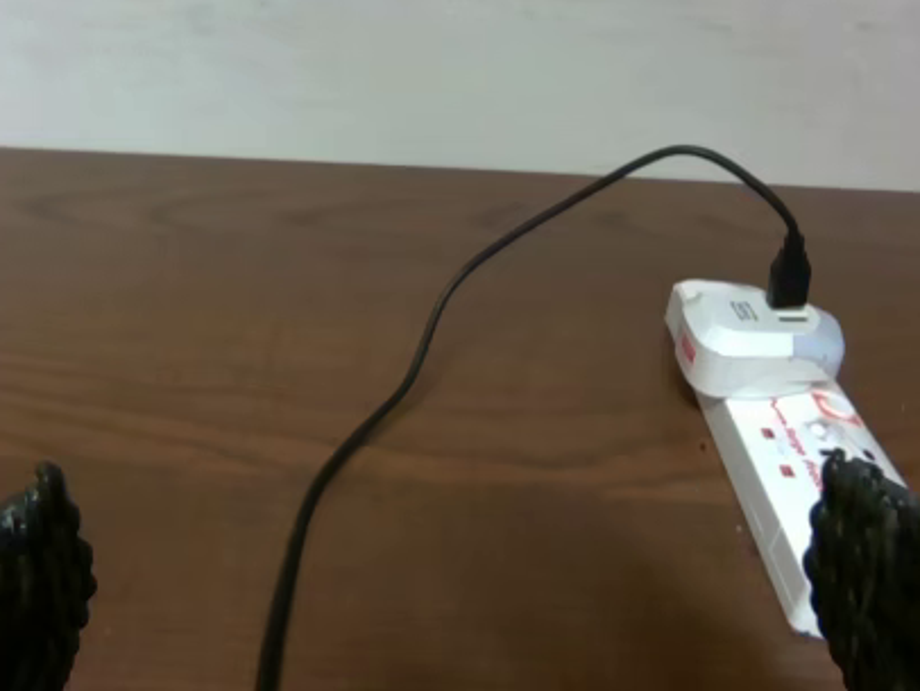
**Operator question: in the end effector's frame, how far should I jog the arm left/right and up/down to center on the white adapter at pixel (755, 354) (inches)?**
Right: 5.5 in, down: 3.6 in.

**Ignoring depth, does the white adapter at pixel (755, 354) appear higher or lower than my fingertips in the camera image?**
Higher.

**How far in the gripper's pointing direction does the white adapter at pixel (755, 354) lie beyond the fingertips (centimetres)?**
Approximately 20.7 cm.

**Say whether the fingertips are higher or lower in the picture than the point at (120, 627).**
Higher.

